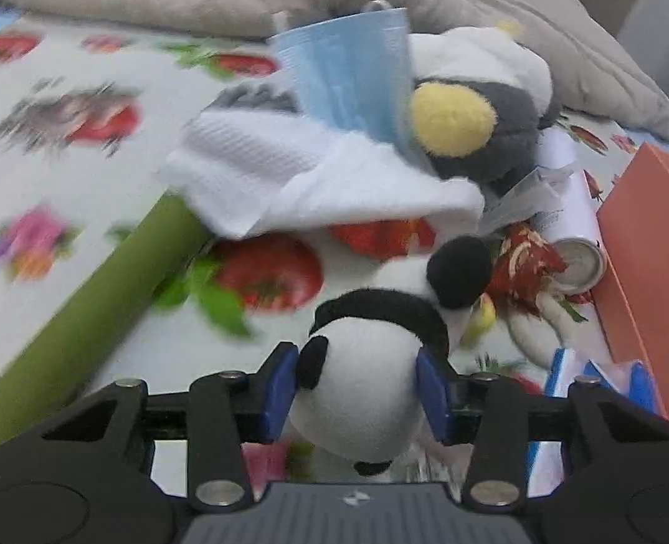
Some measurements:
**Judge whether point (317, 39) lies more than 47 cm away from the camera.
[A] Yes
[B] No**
[B] No

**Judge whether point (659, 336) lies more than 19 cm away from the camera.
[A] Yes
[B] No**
[A] Yes

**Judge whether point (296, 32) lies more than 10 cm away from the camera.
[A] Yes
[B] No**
[A] Yes

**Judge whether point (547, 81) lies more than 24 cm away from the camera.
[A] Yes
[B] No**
[A] Yes

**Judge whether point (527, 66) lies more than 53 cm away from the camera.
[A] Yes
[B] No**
[B] No

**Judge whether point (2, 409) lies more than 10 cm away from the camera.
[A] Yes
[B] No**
[A] Yes

